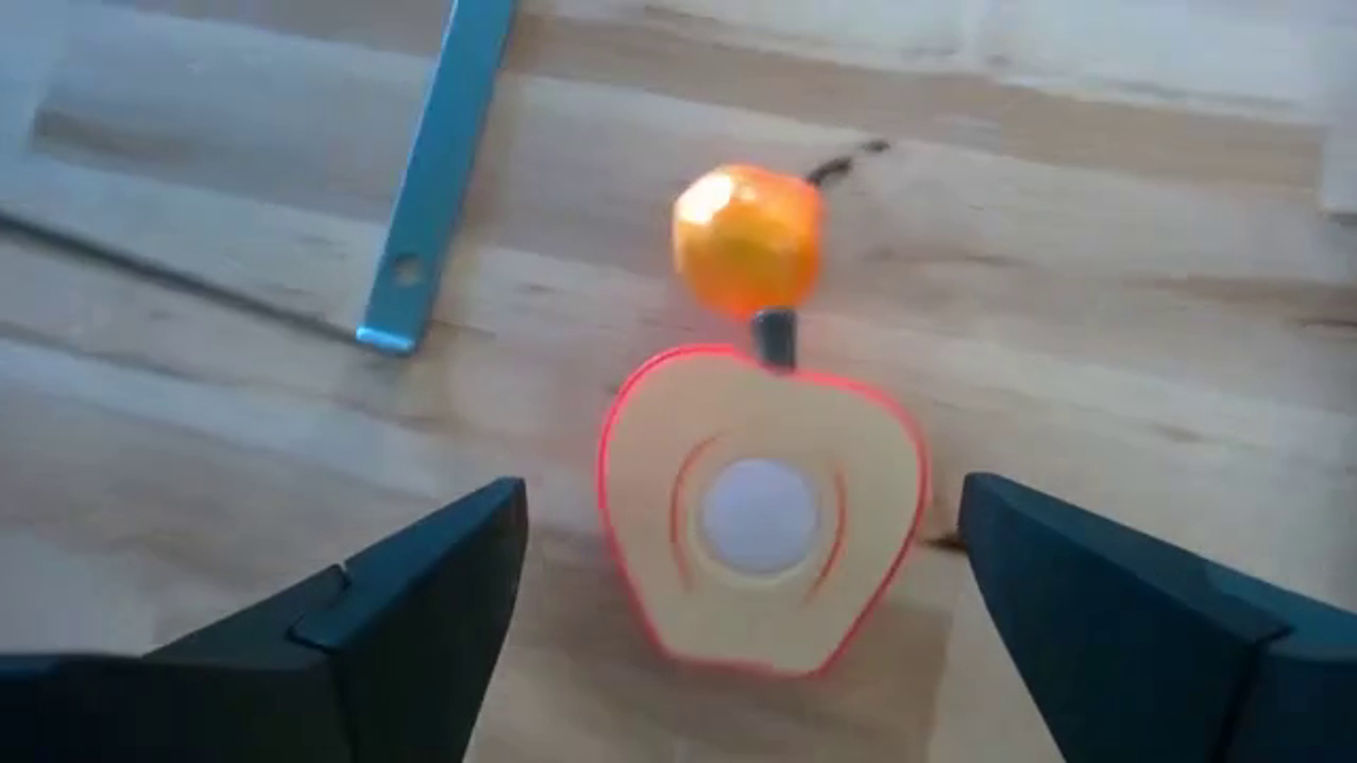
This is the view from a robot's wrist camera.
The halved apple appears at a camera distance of 0.116 metres.
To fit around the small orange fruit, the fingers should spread 0.029 metres.
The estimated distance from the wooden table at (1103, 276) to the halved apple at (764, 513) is 0.093 metres.
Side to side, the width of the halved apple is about 0.054 metres.
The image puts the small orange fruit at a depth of 0.129 metres.
